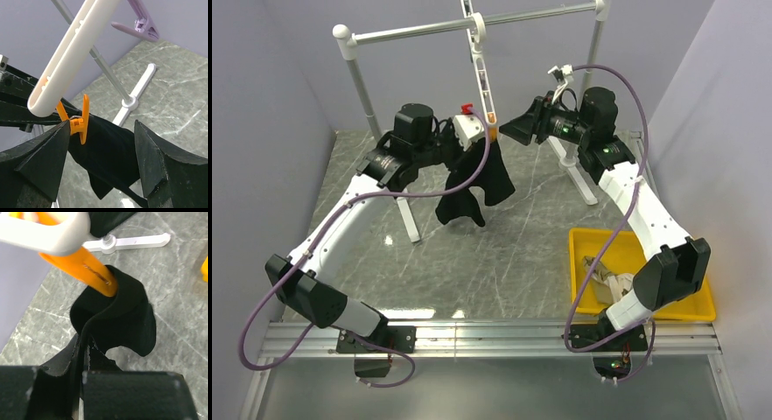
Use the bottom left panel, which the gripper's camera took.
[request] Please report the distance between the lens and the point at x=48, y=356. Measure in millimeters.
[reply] 514 mm
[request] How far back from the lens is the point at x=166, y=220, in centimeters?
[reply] 55.6 cm
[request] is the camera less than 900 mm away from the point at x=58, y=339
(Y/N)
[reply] Y
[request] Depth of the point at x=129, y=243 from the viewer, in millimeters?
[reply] 542 mm
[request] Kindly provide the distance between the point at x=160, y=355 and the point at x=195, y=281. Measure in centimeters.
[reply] 22.2 cm
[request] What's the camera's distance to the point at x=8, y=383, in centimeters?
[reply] 3.1 cm
